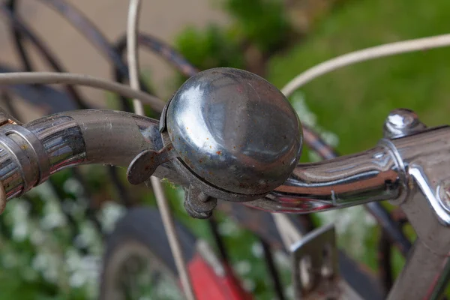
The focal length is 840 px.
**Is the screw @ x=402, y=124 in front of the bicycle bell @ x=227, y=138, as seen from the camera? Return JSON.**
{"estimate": false}

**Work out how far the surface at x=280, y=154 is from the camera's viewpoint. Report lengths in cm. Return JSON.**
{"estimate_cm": 33.5}

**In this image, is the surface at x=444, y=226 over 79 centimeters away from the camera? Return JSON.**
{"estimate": false}

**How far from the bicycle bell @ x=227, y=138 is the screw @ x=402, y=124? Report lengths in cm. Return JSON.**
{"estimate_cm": 10.3}

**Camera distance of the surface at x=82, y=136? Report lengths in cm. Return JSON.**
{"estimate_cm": 35.0}

